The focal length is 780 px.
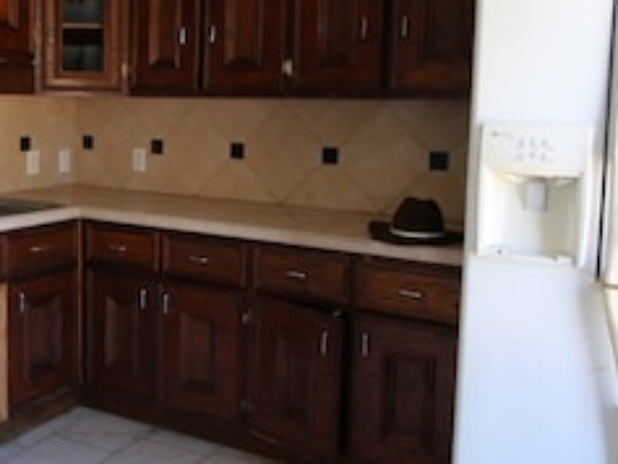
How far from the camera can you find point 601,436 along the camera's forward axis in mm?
1990

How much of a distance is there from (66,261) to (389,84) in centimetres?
147

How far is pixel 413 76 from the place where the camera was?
272cm

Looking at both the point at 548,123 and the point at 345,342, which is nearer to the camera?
the point at 548,123

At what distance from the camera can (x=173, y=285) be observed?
302 cm

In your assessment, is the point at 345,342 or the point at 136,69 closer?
the point at 345,342

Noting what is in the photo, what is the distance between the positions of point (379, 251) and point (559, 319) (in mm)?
729

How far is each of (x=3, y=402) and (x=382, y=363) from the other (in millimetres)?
1400

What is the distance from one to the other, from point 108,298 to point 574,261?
1894 mm

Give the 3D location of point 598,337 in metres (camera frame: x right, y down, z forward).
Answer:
(0.65, 0.24, 1.97)

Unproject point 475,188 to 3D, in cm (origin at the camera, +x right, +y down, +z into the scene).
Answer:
(40, -11, 202)

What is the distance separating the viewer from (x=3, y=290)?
2.80 m

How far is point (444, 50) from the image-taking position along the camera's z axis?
2663 millimetres

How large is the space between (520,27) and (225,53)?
143cm

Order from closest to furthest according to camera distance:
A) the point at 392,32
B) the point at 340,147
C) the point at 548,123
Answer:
1. the point at 548,123
2. the point at 392,32
3. the point at 340,147

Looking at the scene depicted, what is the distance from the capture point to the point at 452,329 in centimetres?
256

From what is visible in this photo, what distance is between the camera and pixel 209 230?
2.91 metres

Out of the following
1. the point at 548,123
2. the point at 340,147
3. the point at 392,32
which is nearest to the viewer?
the point at 548,123

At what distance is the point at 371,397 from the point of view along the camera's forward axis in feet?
8.93

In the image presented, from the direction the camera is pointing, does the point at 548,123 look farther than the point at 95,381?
No

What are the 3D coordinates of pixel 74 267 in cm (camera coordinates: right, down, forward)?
(-98, 15, 317)

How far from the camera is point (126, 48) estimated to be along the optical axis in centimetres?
327

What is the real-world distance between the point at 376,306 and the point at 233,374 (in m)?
0.66
